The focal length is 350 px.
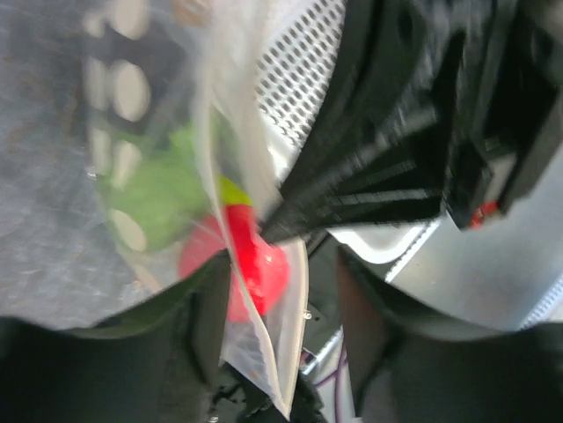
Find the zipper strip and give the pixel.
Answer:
(295, 335)

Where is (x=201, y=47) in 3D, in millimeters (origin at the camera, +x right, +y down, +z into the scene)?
(-82, -159, 328)

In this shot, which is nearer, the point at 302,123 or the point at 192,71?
the point at 192,71

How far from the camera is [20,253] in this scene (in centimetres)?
31.6

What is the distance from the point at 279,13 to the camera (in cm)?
33.9

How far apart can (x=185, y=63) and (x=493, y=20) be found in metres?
0.30

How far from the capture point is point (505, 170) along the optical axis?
10.8 cm

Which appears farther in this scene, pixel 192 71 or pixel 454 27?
pixel 192 71

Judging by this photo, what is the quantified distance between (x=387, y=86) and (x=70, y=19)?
1.023 feet

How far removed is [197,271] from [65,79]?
27.7cm

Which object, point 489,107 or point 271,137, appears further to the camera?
point 271,137

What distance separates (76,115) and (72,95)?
1.6cm

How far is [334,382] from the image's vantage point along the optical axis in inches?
20.09

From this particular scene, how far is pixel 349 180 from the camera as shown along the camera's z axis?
13.5 cm

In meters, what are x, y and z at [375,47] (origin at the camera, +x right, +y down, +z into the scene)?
(0.025, -0.047, 0.097)

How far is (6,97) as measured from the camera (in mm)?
284

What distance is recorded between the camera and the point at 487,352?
41 mm

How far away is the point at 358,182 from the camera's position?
138mm
